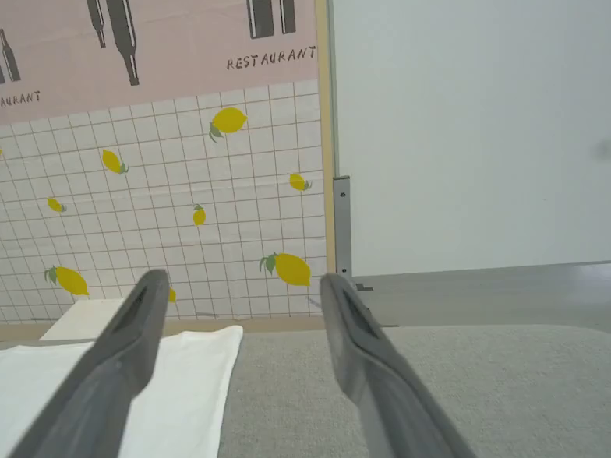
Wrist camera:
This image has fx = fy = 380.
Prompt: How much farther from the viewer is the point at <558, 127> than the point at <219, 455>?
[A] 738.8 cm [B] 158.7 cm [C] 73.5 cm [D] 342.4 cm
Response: C

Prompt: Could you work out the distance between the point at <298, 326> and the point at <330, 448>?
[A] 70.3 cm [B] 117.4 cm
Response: A

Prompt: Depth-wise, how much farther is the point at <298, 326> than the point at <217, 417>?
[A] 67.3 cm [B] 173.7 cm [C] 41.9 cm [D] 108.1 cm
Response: A

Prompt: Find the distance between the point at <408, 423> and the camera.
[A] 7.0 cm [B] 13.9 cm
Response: A

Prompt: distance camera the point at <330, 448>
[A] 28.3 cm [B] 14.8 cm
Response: A

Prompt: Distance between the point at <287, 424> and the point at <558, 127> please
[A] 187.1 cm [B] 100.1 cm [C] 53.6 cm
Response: B

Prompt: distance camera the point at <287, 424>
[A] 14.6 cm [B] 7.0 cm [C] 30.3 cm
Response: C

